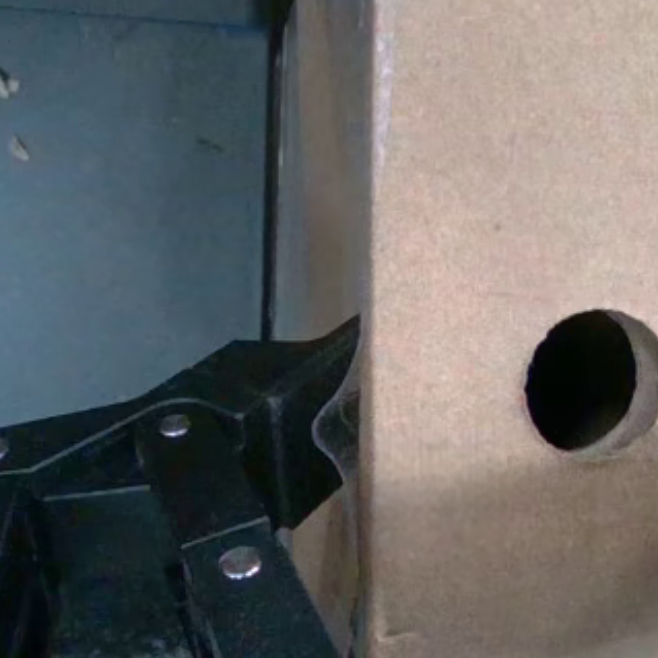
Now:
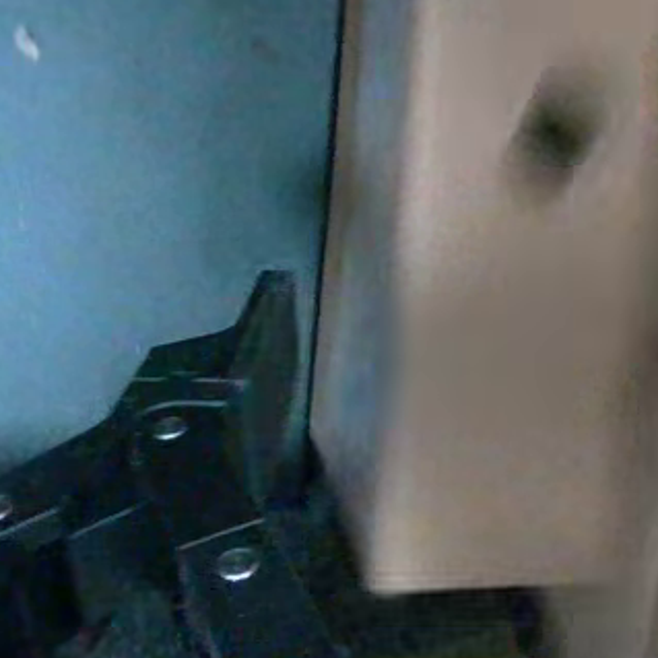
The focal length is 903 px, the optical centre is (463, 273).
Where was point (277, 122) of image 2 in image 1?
[222, 202]
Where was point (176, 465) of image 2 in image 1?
on the gripper
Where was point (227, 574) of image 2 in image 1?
on the gripper
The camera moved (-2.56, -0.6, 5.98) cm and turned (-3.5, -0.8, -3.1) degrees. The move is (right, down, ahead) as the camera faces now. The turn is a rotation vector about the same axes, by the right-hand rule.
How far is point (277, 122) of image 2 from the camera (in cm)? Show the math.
In image 1: (222, 202)
Lens distortion: small
Without the rotation = (222, 202) rotated by (3.5, 0.8, 3.1) degrees = (239, 134)
Parallax in x = 239 - 277 = -38 px
Pixels from centre = 239 - 463 = -224 px
Depth = (focal length · move right - pixels from centre · move ahead) / parallax = (903 · (-2.56) - (-224) · 5.98) / (-38) = (-2311.68 - (-1339.52)) / (-38) = -972.16 / (-38) = 25.6 cm
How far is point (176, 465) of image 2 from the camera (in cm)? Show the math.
In image 1: it moves with the camera, so can't triangulate
Depth by eye ≈ 10.2 cm
